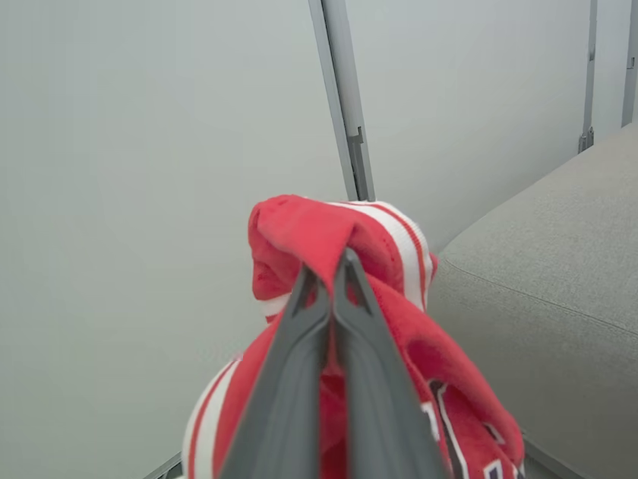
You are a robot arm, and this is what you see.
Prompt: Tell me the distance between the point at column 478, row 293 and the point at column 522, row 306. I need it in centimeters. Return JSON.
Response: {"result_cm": 6.2}

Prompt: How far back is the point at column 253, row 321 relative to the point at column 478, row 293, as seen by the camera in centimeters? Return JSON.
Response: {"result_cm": 21.2}

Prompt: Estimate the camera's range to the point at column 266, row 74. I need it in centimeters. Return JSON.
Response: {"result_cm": 59.7}

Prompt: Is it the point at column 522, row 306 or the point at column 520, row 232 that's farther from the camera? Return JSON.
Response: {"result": "point at column 520, row 232"}

